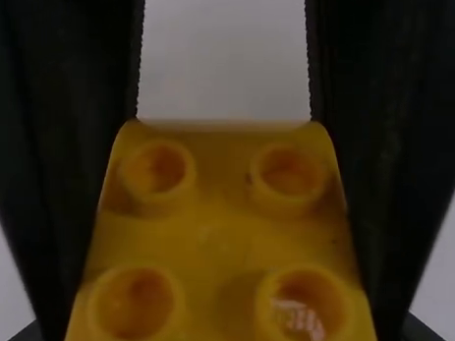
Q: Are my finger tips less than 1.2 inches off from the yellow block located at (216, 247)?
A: Nope
